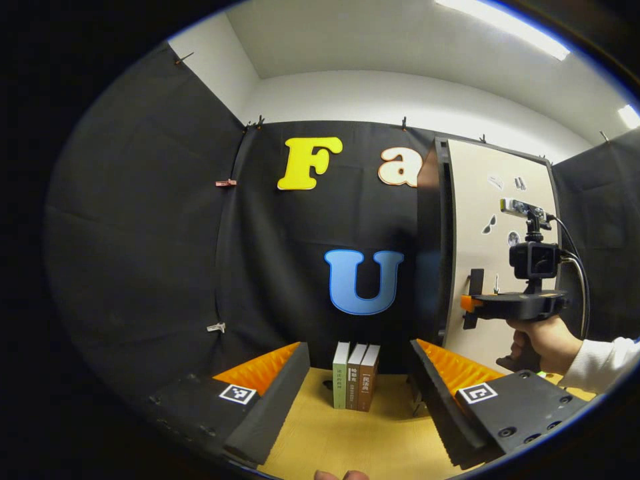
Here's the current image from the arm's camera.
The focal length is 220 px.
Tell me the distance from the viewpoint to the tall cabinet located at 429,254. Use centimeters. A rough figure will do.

54 centimeters.

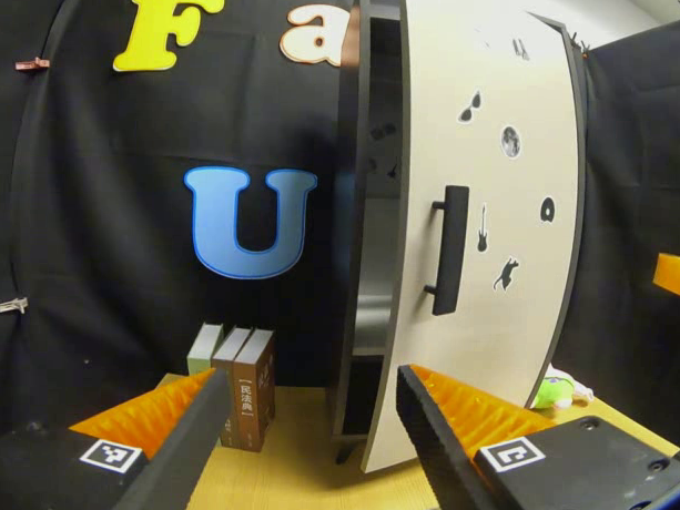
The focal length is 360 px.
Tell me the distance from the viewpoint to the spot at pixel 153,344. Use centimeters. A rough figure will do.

83 centimeters.

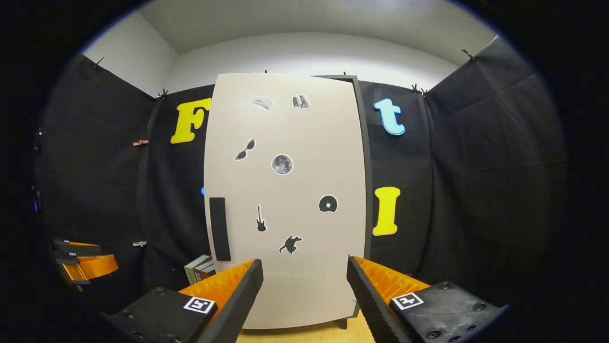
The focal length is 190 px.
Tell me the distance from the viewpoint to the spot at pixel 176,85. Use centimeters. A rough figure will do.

89 centimeters.

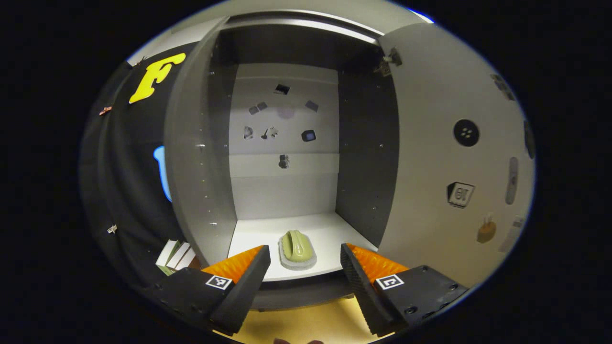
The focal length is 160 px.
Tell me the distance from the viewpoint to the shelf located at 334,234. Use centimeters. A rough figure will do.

40 centimeters.

